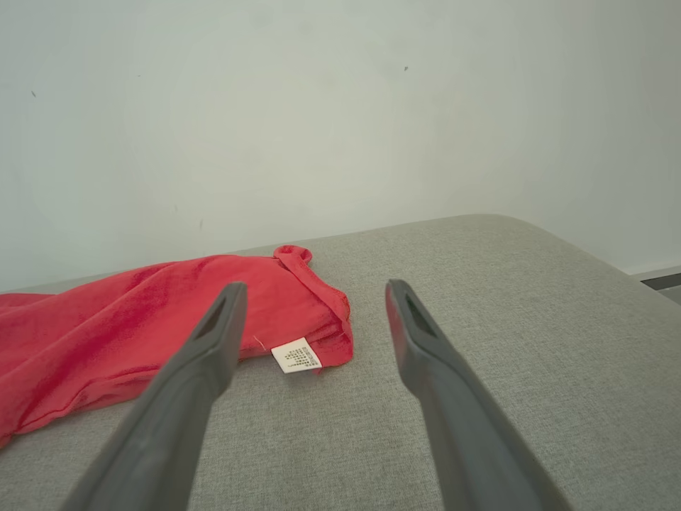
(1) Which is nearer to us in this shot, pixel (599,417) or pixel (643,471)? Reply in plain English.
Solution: Pixel (643,471), it seems.
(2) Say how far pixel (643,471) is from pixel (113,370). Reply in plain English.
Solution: Close to 32.9 centimeters.
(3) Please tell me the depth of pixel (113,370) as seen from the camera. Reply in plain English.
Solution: Looks like 22.7 centimeters.
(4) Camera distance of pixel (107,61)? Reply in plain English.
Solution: Its depth is about 51.9 centimeters.
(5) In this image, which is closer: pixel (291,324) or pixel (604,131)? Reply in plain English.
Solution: Pixel (291,324) is closest.
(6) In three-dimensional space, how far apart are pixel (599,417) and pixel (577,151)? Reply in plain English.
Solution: Looks like 61.9 centimeters.
